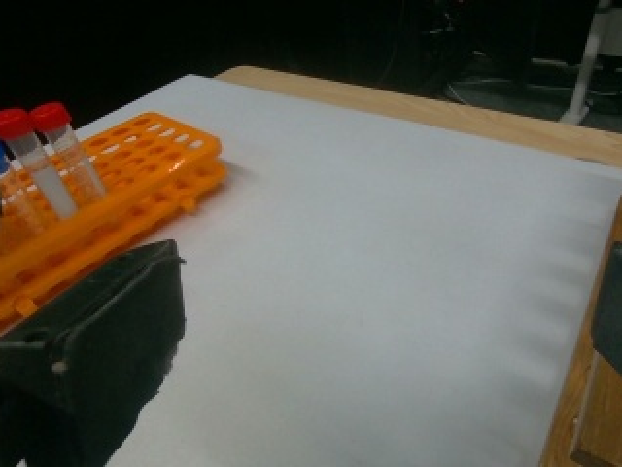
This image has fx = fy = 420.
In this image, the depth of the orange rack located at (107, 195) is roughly 331 mm.
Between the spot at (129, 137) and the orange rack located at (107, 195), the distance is 101 mm.
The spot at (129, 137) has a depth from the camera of 409 mm.
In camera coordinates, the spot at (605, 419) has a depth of 121 mm.
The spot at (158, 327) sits 80 mm from the camera.
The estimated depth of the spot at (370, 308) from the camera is 273 mm.
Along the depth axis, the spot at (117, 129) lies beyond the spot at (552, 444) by 239 mm.
